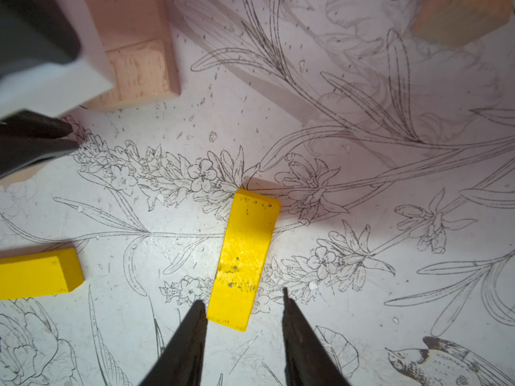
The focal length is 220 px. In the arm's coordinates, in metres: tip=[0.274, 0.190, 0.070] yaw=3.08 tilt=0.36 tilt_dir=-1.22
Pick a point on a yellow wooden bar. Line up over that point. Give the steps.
Yellow wooden bar: at (244, 253)
Where the gripper would land: (256, 261)
Error right in the image ≈ -0.008 m
Error up in the image ≈ 0.004 m
Image right, in the arm's axes = (cos(yaw), sin(yaw)) = (cos(3.08), sin(3.08)) = (-0.998, 0.062)
Image up, in the arm's axes = (-sin(yaw), cos(yaw)) = (-0.062, -0.998)
Move = error right · image right + error up · image up = -0.008 · (-0.998, 0.062) + 0.004 · (-0.062, -0.998) = (0.008, -0.004) m
Target = tip + move = (0.274, 0.190) + (0.008, -0.004) = (0.282, 0.186) m
Length of the move = √(0.008² + (-0.004)²) = 0.009 m
Lined up already (within 0.02 m)? 0.009 < 0.02, so yes
